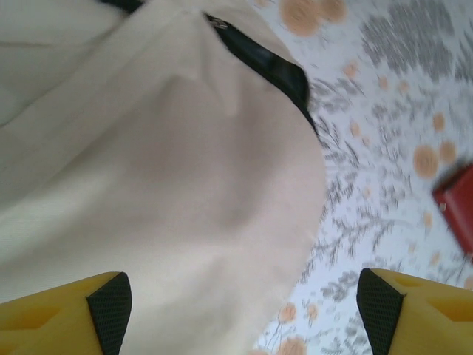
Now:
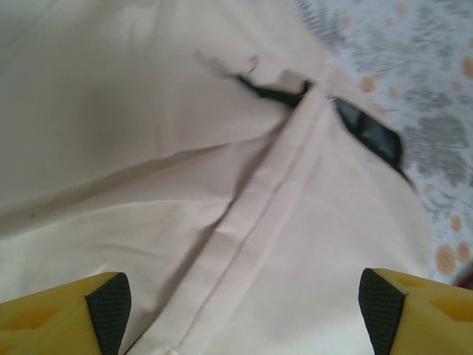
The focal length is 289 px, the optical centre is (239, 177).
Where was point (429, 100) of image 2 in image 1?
out of view
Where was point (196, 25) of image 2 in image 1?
out of view
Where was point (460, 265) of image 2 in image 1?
[444, 165]
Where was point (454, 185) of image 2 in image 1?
[436, 79]
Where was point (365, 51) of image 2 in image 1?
out of view
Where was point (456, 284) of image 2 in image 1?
[438, 185]
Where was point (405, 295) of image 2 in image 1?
on the gripper
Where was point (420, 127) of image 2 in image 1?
[391, 17]
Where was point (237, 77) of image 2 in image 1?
out of view
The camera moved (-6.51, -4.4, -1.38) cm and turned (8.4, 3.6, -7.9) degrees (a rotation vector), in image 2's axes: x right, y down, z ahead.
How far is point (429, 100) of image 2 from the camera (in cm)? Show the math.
Match in image 1: out of view, so can't triangulate
Depth: about 39.1 cm
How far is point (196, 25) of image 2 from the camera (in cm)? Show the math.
Match in image 1: out of view, so can't triangulate
Depth: about 20.0 cm
